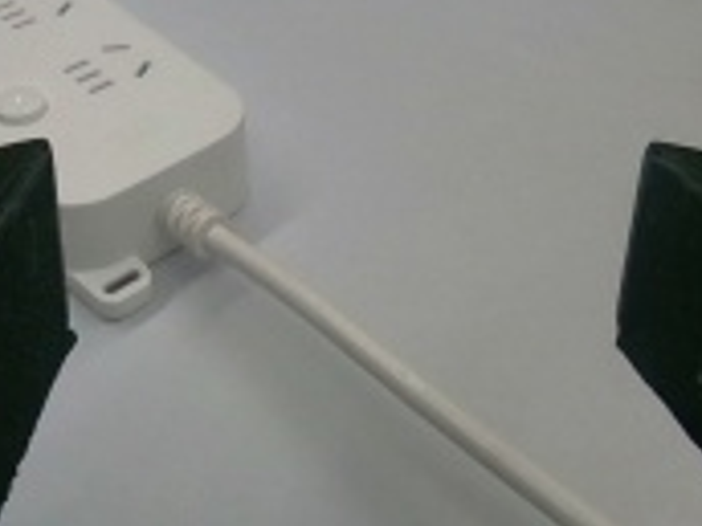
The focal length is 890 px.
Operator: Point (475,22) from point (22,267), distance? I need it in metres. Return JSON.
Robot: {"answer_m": 0.280}
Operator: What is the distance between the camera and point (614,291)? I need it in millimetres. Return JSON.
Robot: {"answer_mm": 253}
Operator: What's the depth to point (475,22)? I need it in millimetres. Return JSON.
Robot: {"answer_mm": 344}
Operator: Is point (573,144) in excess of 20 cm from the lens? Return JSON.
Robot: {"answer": true}
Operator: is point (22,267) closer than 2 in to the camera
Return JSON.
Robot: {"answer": false}
